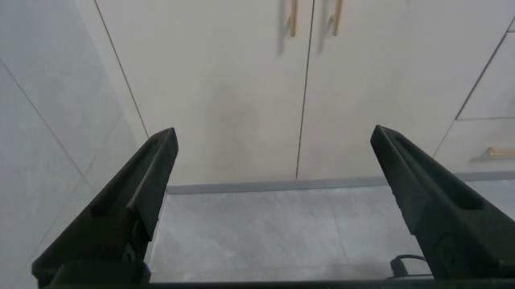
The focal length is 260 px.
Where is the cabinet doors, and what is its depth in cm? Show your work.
Location: (233, 80)
Endpoints: (133, 92), (302, 92)
Span in the image = 302 − 133 = 169 px
True span ≈ 38.8 cm
Depth = focal length × true span / span in the image = 260 × 38.8 / 169 = 59.7 cm
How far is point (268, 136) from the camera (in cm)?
69.7
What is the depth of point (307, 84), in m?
0.600
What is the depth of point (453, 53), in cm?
56.6
